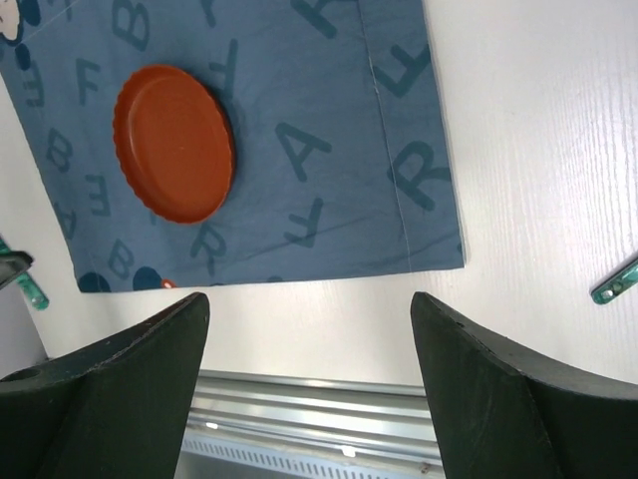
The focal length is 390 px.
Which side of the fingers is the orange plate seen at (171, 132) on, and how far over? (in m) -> left: 0.164
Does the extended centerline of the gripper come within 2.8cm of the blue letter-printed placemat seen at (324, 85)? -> No
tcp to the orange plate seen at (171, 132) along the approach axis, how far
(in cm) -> 30.5
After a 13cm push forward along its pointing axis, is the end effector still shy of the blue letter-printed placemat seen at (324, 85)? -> Yes
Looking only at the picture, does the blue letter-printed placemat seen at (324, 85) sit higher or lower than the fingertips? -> Higher
